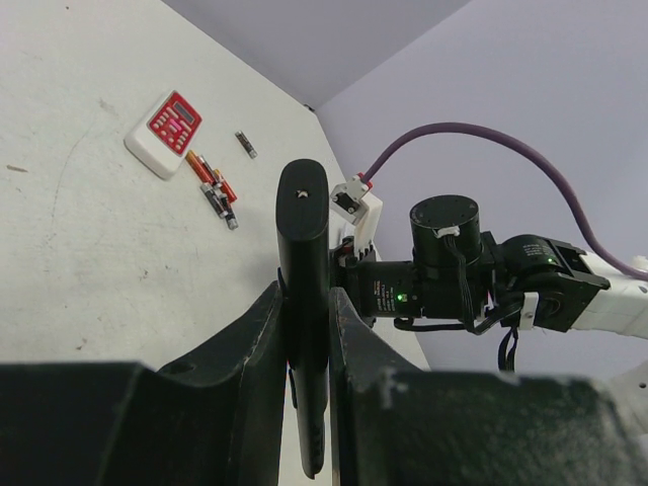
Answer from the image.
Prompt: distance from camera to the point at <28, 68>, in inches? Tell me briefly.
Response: The depth of the point at <28, 68> is 12.6 inches.

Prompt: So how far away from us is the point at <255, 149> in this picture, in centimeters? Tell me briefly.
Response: The point at <255, 149> lies at roughly 60.5 centimeters from the camera.

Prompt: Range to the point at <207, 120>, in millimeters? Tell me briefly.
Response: Relative to the camera, the point at <207, 120> sits at a depth of 522 millimeters.

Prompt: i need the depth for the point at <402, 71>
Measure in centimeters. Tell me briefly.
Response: The depth of the point at <402, 71> is 92.8 centimeters.

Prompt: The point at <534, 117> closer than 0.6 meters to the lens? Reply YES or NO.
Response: NO

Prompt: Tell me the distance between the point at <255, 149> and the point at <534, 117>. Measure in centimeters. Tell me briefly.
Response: The estimated distance from the point at <534, 117> to the point at <255, 149> is 56.9 centimeters.

